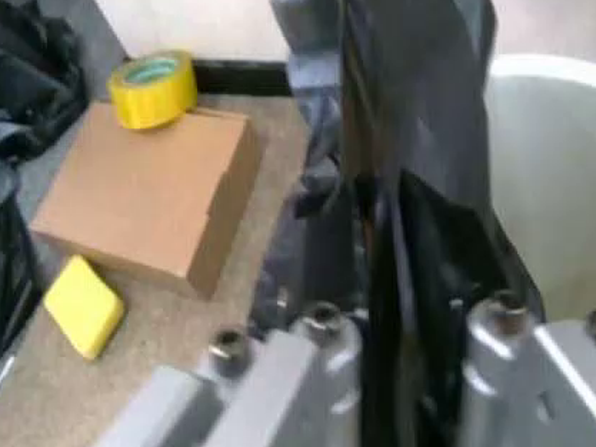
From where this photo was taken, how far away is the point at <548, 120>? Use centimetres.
26.7 centimetres

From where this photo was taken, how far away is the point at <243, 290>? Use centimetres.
58.4 centimetres

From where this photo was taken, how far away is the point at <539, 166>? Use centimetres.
29.0 centimetres

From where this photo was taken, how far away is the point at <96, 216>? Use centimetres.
64.6 centimetres

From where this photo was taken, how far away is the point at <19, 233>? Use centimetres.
73.5 centimetres

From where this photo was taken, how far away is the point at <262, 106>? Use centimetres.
69.1 centimetres

